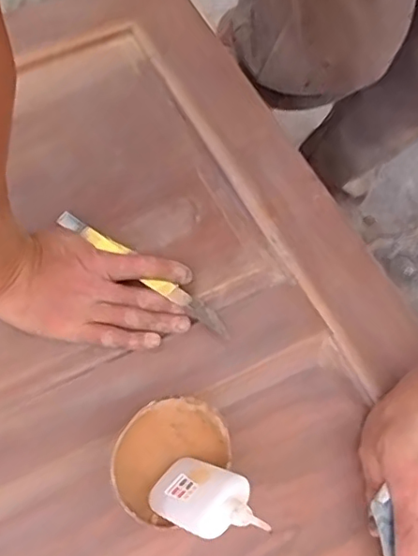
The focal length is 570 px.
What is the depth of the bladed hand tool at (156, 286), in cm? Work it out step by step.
Opposite edges: (60, 214), (226, 331)
True size parallel to the image plane ≈ 18.1 cm
Apparent size = √((226 − 60)² + (331 − 214)²) = 203 px
Distance from the camera = focal length × true size / apparent size = 570 × 18.1 / 203 = 50.8 cm
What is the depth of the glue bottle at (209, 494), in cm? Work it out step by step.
Opposite edges: (159, 479), (271, 529)
True size parallel to the image plane ≈ 8.8 cm
Apparent size = √((271 − 159)² + (529 − 479)²) = 123 px
Distance from the camera = focal length × true size / apparent size = 570 × 8.8 / 123 = 40.8 cm
